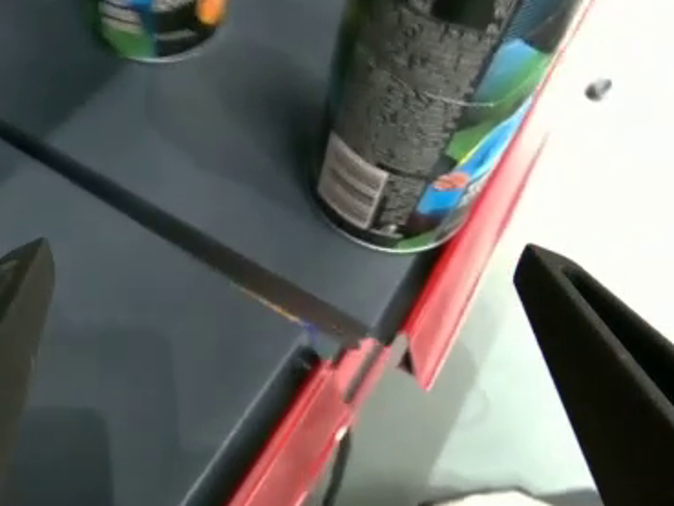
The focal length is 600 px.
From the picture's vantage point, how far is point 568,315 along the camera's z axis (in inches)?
4.51

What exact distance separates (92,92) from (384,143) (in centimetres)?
13.9

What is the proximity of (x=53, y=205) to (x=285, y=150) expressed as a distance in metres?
0.098

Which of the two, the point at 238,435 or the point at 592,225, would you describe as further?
the point at 592,225

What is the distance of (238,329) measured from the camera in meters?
0.212

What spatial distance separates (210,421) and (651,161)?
162.9 centimetres

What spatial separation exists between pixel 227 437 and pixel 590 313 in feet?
0.401

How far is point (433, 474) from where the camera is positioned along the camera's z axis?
1.102 m

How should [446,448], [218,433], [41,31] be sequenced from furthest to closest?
[446,448] > [41,31] > [218,433]

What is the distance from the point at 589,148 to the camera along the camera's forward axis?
1580 mm

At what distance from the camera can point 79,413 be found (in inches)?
7.32

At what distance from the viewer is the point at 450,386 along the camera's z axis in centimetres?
120.1

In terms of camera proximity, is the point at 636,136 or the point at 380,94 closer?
the point at 380,94

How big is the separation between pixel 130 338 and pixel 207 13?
0.487 feet

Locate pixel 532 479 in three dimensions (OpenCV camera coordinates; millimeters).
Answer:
(346, 411, 1135)

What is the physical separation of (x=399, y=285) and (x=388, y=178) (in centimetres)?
4.4

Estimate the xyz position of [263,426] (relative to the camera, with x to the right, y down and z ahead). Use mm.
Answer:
(-25, 59, 200)

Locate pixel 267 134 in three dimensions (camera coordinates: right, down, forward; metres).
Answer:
(-0.031, -0.050, 0.263)

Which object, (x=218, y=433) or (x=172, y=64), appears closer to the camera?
(x=218, y=433)

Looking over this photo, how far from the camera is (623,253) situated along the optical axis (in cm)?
148.8

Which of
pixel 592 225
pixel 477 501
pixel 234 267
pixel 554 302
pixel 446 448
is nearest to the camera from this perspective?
pixel 554 302

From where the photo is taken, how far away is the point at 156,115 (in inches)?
10.17

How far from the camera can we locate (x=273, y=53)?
290mm
